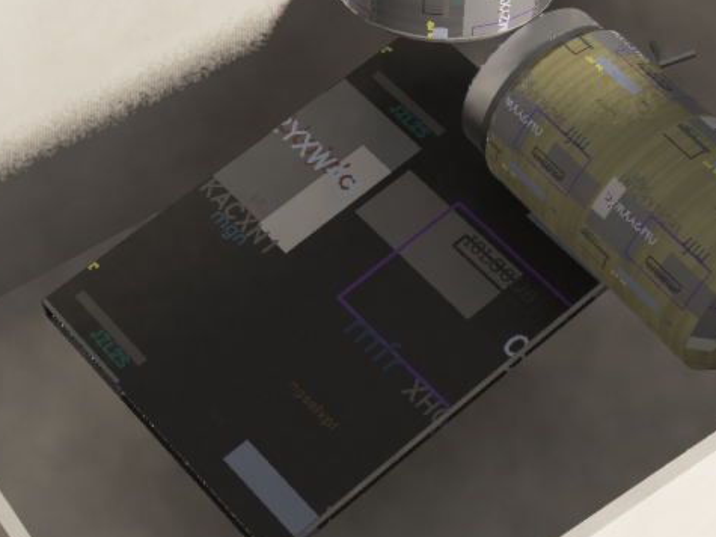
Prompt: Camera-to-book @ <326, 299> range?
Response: 62.8 centimeters.

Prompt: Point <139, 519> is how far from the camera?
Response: 65.3 centimeters.

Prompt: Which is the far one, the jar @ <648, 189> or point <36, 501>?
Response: Point <36, 501>.

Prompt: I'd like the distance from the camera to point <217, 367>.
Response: 61.3 centimeters.

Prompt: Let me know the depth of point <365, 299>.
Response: 62.8 centimeters.

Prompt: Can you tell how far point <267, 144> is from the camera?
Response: 66.2 centimeters.

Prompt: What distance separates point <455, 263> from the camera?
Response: 63.6 centimeters.

